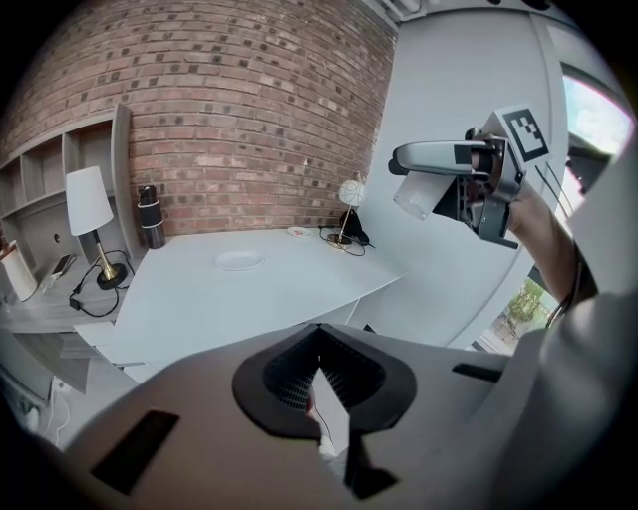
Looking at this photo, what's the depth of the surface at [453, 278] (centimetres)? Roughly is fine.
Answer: 68
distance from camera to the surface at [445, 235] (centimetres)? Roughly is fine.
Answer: 70
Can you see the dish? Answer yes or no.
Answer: Yes
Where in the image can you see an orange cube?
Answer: No orange cube in this image
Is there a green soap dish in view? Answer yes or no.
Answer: No
